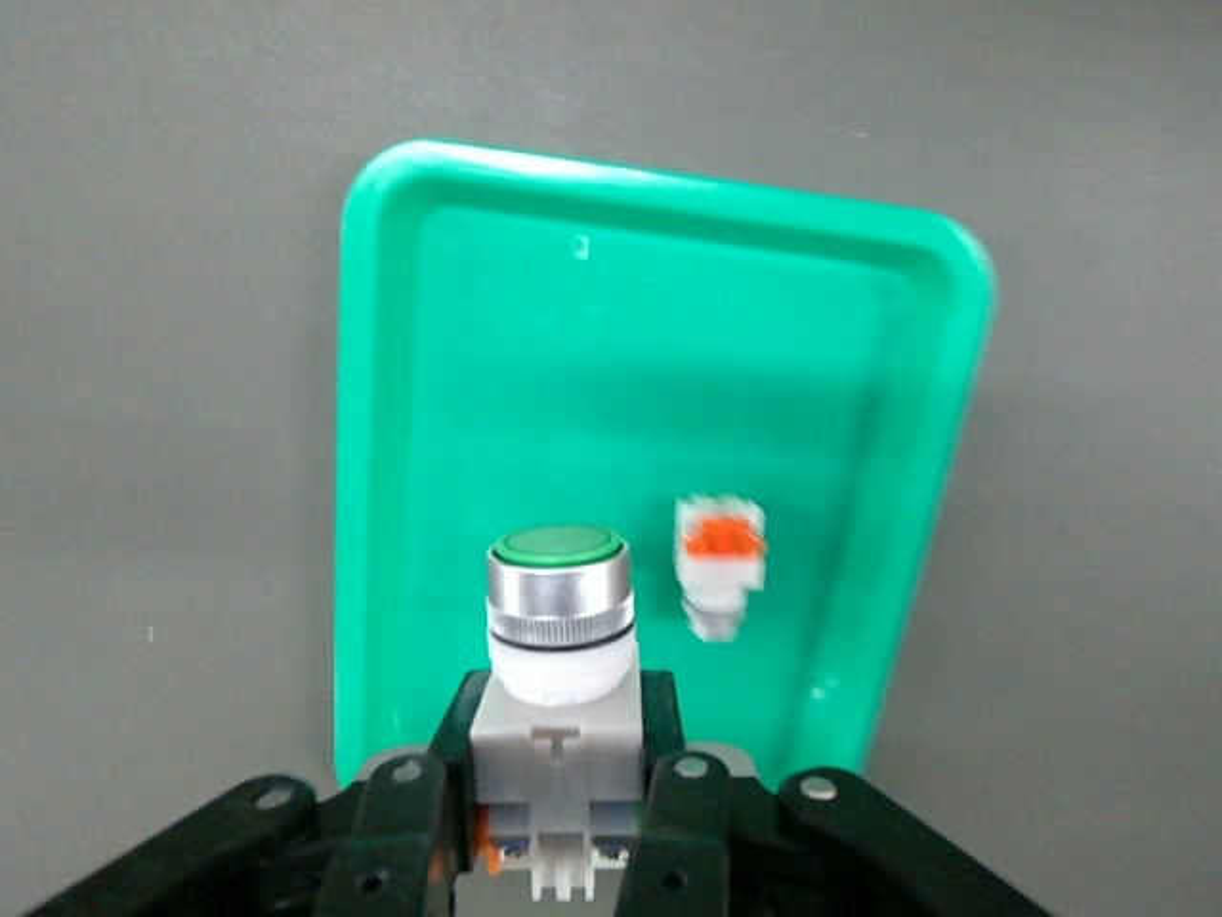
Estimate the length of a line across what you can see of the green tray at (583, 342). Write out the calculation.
True size ≈ 26.4 cm
Edge pixels: (339, 461), (948, 469)
Size in the image = √((948 − 339)² + (469 − 461)²) = 609 px
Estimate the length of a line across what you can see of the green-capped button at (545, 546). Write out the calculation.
True size ≈ 2.5 cm
Edge pixels: (495, 546), (621, 546)
Size in the image = 621 − 495 = 126 px
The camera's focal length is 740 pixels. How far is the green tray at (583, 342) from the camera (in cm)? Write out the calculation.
Distance from the camera = focal length × true size ÷ size in the image = 740 × 26.4 ÷ 609 = 32.1 cm
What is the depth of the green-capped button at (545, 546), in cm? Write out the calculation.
Distance from the camera = focal length × true size ÷ size in the image = 740 × 2.5 ÷ 126 = 14.7 cm
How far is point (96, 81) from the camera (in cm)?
29.6
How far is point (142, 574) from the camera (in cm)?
36.6
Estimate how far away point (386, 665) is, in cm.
36.8
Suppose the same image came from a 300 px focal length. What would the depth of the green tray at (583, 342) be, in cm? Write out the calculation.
Distance from the camera = focal length × true size ÷ size in the image = 300 × 26.4 ÷ 609 = 13.0 cm
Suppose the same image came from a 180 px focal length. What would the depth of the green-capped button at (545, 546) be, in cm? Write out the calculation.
Distance from the camera = focal length × true size ÷ size in the image = 180 × 2.5 ÷ 126 = 3.6 cm
